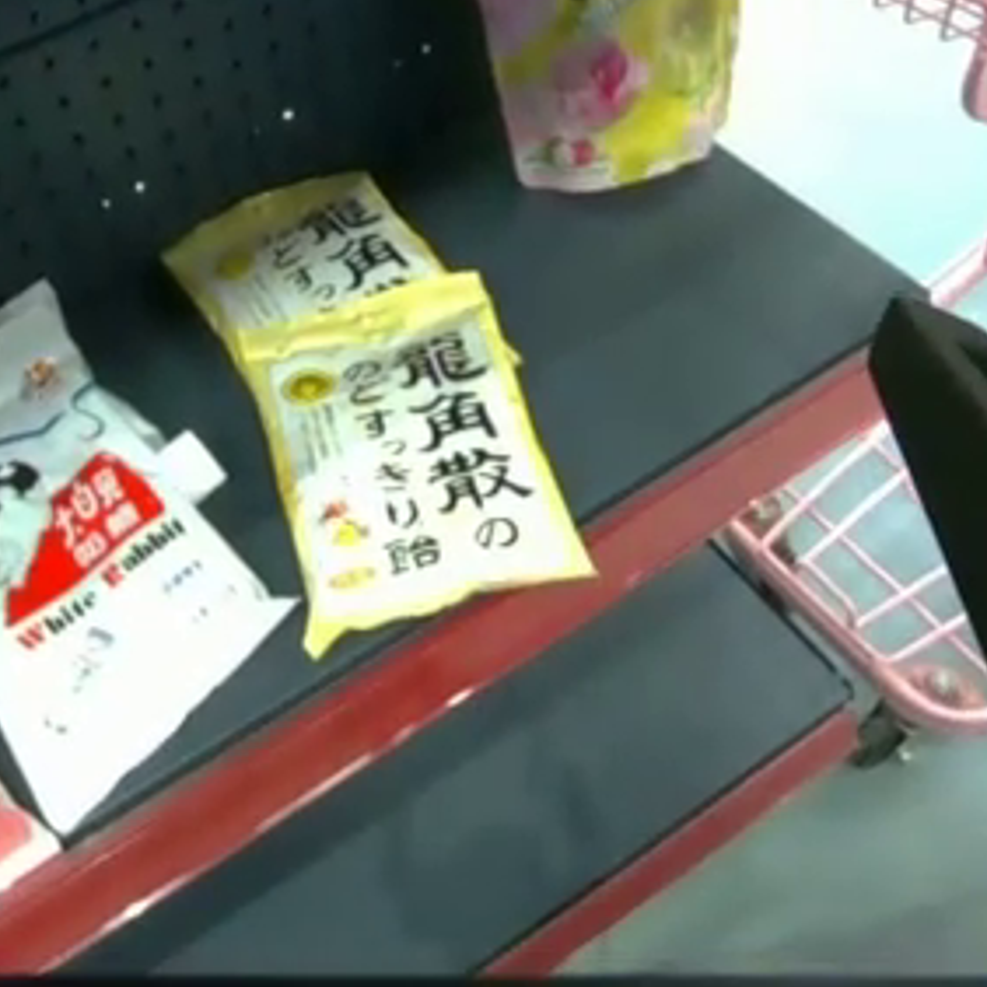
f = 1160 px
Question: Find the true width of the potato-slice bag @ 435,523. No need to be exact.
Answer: 0.12 m

